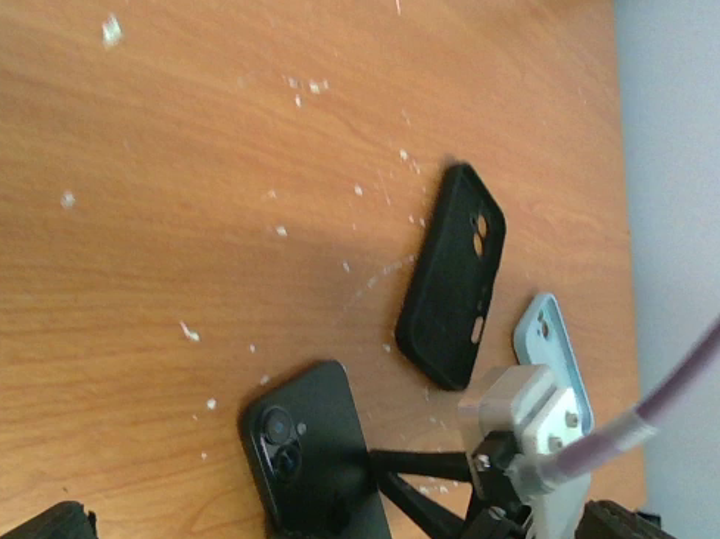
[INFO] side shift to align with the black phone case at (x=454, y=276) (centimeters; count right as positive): +8.1
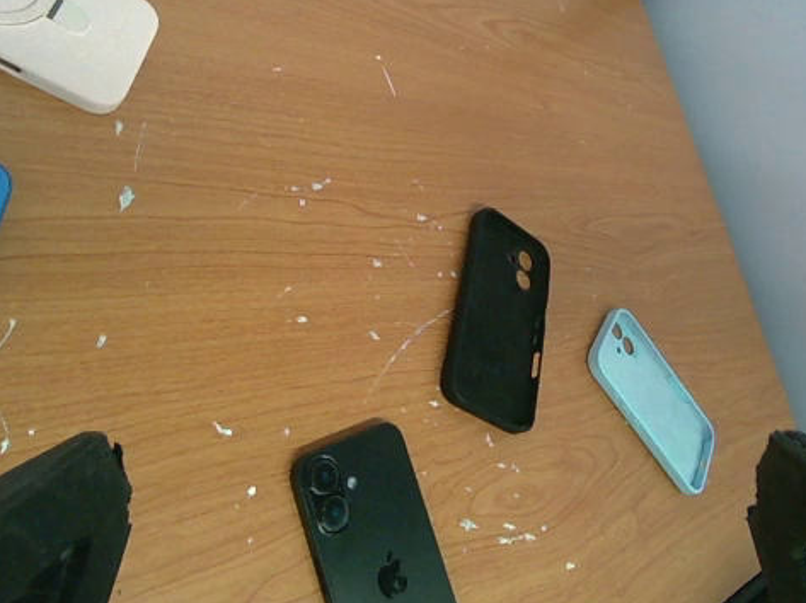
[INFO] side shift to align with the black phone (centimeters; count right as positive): -2.8
